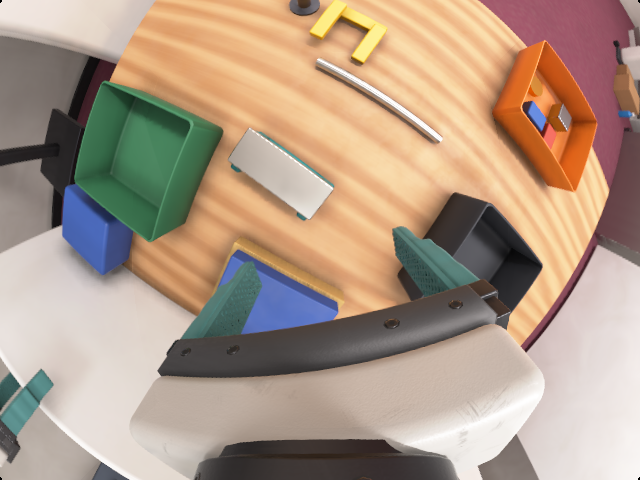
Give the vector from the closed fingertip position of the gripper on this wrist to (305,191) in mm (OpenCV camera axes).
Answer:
(-21, -73, 98)

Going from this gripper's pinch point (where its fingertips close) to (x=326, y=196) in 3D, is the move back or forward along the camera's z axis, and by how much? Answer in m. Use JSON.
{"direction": "forward", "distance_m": 0.099}

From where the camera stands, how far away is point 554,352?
1123 millimetres

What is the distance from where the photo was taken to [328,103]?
1.030ft

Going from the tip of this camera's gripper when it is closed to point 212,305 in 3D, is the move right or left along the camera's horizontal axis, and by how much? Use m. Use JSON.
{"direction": "left", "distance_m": 0.065}

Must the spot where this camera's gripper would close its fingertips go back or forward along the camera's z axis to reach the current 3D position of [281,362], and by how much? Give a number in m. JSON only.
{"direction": "back", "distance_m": 0.125}

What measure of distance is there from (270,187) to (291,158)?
0.043 m

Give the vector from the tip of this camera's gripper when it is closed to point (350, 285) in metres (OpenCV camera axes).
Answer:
(0.049, 0.064, 0.222)

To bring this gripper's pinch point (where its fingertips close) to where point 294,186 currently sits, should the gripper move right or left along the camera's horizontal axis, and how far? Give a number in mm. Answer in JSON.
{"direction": "left", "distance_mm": 34}

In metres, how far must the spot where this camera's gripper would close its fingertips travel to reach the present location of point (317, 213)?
0.191

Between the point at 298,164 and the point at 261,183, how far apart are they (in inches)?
1.99

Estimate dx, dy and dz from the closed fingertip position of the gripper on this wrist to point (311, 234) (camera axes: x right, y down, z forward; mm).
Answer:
(-17, -24, 194)

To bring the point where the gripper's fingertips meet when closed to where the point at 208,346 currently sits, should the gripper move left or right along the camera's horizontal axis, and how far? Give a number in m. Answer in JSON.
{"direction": "left", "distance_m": 0.043}

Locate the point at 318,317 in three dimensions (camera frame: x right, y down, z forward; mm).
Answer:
(-2, 118, 353)

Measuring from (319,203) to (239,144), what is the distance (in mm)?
123

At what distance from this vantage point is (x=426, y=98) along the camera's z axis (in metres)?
0.305

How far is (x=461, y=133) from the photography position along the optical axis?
32.0 cm

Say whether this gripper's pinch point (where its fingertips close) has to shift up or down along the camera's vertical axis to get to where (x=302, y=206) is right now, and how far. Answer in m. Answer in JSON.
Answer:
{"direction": "up", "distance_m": 0.055}

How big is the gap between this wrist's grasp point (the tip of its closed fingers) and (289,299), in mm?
180

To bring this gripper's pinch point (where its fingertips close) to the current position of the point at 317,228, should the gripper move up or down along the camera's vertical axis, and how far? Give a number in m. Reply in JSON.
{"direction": "up", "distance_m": 0.033}
